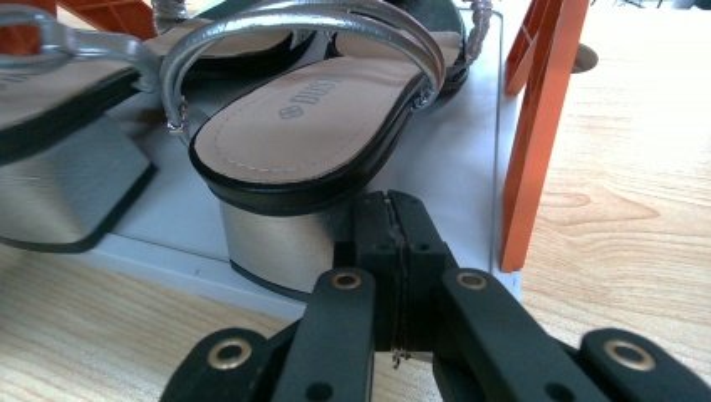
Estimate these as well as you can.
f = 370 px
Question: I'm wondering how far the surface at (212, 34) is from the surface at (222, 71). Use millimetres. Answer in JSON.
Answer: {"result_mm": 131}

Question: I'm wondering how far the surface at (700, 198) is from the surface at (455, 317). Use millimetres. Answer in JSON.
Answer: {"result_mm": 159}

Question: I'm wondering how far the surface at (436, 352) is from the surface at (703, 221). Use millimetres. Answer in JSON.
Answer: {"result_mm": 144}

